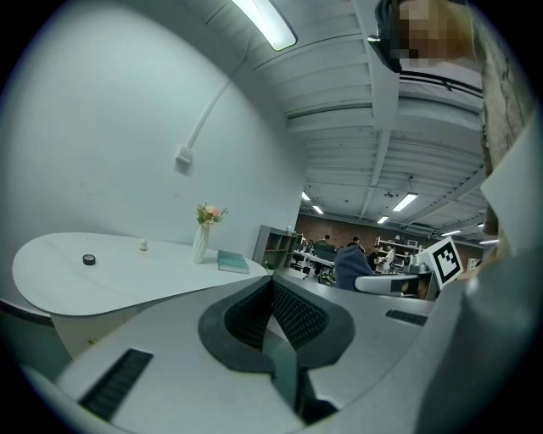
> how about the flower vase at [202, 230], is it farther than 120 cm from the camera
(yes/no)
No.
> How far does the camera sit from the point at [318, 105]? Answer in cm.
Around 122.4 cm.
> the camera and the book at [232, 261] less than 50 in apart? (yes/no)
Yes.
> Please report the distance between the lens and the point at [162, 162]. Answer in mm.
Around 571 mm.
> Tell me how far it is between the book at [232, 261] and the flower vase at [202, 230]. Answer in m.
Around 0.244 m.
